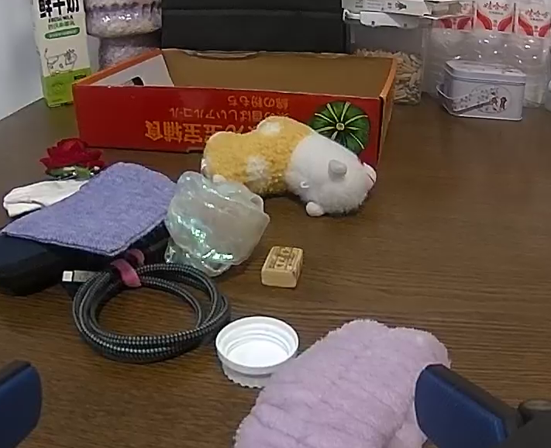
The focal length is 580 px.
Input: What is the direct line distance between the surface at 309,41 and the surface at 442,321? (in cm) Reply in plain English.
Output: Straight-line distance, the surface at 309,41 to the surface at 442,321: 50.8 cm.
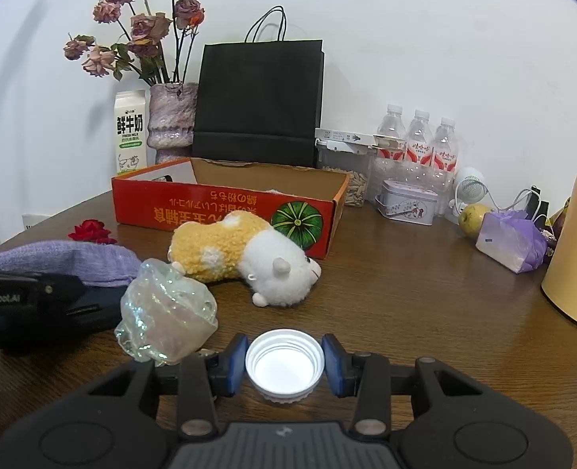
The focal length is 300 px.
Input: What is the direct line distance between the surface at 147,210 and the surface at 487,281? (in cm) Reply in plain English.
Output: Straight-line distance, the surface at 147,210 to the surface at 487,281: 47.4 cm.
